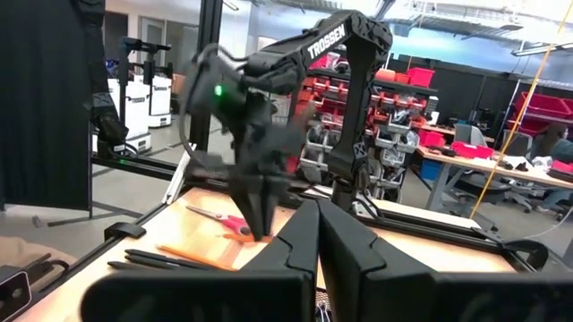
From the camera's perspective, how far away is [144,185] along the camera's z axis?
2431mm

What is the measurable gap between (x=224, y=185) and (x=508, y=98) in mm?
4304

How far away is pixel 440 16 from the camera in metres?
4.044

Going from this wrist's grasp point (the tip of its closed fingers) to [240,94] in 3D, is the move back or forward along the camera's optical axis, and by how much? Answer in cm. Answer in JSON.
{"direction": "forward", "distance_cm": 25.7}

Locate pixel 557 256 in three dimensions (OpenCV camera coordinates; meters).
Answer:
(2.271, 0.793, 2.421)

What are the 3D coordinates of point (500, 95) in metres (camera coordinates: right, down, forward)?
(2.717, -0.860, 3.672)

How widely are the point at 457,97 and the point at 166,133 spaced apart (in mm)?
3744

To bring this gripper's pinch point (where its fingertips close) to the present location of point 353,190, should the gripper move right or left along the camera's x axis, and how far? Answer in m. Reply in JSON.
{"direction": "right", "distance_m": 0.135}

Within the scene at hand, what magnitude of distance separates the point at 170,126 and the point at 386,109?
2884 millimetres

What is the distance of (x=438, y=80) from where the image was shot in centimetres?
371.6

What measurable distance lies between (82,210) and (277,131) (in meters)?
2.071

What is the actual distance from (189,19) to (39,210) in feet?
10.693

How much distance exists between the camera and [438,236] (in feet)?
2.110

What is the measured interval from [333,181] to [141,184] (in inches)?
87.73

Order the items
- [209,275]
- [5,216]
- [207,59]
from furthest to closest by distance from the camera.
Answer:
[5,216], [207,59], [209,275]

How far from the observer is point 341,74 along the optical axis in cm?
205.7

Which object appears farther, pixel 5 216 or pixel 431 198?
pixel 431 198

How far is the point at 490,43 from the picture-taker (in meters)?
4.113

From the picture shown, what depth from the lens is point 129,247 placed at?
17.51 inches

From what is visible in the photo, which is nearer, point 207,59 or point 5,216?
point 207,59

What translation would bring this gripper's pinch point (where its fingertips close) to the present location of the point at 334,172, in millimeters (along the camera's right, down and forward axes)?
(93, 4, 537)

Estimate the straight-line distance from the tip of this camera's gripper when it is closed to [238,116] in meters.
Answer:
0.286

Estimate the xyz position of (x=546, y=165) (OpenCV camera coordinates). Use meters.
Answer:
(1.997, 0.021, 2.212)

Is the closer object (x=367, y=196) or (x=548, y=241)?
(x=367, y=196)

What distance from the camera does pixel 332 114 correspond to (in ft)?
7.199

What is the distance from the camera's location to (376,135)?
2.142 meters

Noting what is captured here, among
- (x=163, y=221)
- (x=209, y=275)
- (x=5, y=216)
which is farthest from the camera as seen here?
(x=5, y=216)
